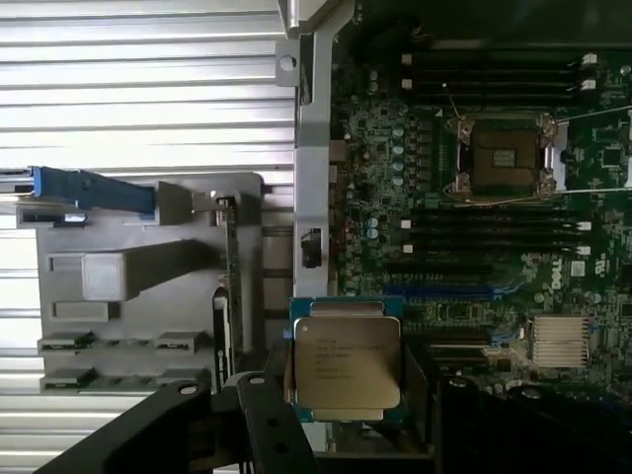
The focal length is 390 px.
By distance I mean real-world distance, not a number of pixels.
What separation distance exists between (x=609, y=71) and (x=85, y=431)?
587 mm

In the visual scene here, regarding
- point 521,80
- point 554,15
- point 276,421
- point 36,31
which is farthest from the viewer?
point 36,31

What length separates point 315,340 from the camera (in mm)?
138

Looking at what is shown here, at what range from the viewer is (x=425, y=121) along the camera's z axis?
1.084ft

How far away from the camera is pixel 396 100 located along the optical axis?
1.098 feet

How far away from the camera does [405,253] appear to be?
342 mm

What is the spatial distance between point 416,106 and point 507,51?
0.090 meters

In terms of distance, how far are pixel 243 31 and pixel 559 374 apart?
0.421 meters

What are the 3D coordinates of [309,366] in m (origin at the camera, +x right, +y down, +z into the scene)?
(-0.002, 0.044, 0.137)

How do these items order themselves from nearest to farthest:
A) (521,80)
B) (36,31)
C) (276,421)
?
(276,421)
(521,80)
(36,31)

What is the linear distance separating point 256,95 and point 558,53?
0.264 metres

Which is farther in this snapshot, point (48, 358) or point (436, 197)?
point (48, 358)

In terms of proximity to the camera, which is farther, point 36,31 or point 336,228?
point 36,31

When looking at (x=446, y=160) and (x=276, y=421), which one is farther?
(x=446, y=160)

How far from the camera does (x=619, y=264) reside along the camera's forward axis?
0.337m

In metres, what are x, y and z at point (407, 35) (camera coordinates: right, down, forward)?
(0.074, -0.165, 0.309)

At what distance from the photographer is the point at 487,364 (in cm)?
34.4

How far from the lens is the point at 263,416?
8.5cm

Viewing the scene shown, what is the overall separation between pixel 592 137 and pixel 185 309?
394 mm

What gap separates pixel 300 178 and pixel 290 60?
66mm

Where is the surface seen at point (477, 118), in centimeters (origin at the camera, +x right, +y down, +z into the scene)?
(14.0, -10.6, 33.3)

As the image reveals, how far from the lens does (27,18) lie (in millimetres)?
362

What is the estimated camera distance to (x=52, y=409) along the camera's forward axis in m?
0.383
